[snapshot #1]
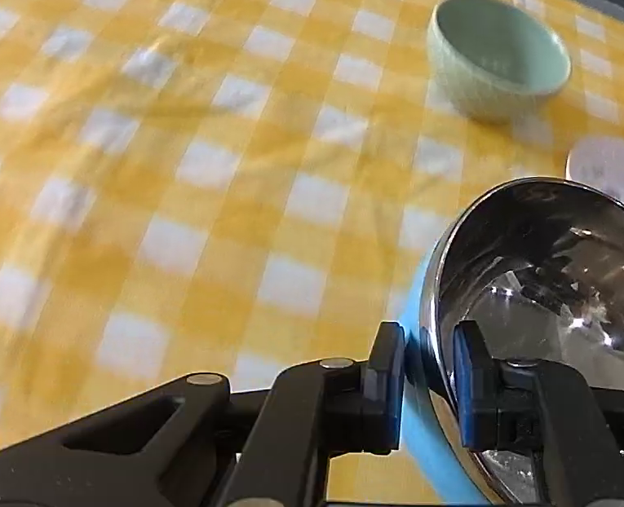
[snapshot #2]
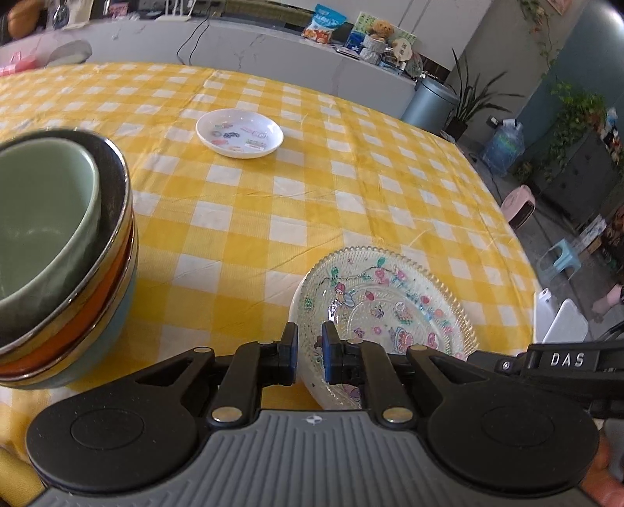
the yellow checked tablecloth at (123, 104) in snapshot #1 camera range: 335mm
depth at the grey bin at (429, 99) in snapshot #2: 1320mm
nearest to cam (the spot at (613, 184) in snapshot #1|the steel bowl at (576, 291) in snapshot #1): the steel bowl at (576, 291) in snapshot #1
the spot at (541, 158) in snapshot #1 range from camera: 374mm
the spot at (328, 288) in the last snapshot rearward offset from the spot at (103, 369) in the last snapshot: 74mm
